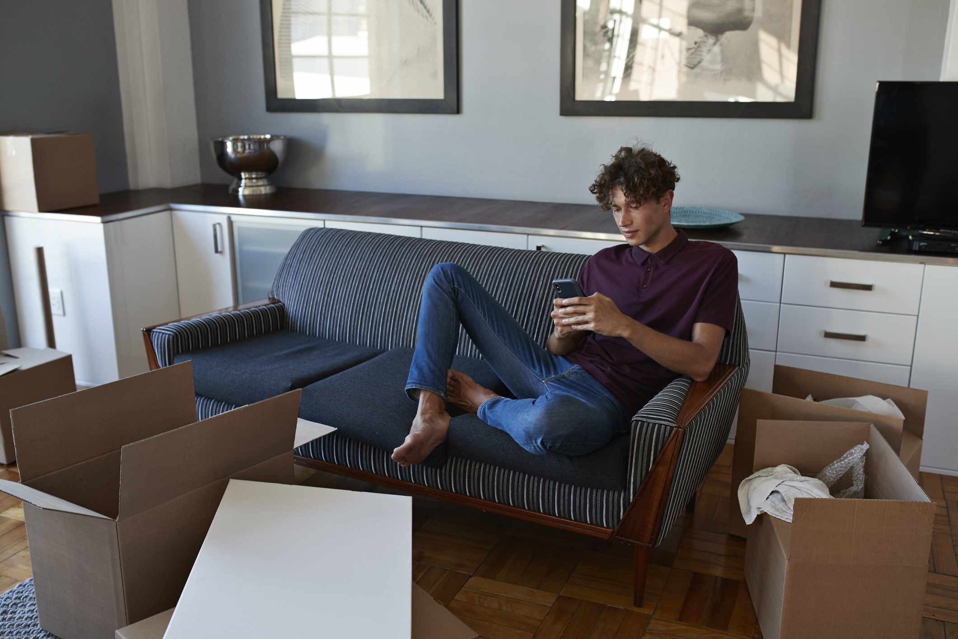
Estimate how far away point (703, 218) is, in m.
3.066
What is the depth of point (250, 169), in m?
3.900
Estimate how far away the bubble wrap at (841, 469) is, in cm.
204.9
